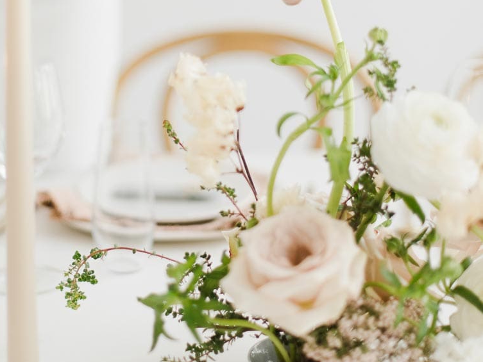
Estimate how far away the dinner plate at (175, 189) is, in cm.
119.9
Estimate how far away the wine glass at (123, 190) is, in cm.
108.4
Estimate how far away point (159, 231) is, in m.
1.115
